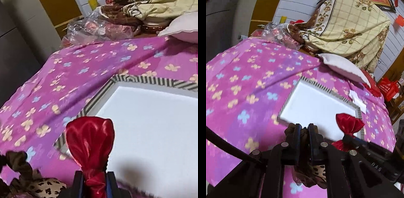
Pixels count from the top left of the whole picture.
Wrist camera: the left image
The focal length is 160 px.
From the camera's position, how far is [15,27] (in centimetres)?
120.6

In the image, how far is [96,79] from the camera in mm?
438

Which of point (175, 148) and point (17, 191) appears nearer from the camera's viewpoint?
point (17, 191)

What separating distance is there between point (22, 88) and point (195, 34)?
720mm

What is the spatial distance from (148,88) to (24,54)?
1.294 m

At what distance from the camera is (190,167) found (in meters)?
0.188

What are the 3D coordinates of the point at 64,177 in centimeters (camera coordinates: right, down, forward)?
(-6.2, 13.6, 25.3)

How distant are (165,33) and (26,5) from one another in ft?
4.941

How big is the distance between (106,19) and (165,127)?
0.783 meters

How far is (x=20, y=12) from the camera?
1.389m

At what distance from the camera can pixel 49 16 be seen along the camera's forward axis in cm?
129.8

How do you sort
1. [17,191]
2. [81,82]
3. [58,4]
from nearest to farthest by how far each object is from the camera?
[17,191]
[81,82]
[58,4]

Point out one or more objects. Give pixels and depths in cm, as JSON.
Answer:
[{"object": "red bow", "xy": [90, 134], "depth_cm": 11.4}]

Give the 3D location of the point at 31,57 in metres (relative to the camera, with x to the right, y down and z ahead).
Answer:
(-0.613, -0.416, 1.378)

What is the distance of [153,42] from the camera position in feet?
1.884

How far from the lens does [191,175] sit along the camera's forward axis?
0.582 ft

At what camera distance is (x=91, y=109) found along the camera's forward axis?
0.344 metres

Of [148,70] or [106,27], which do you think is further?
[106,27]
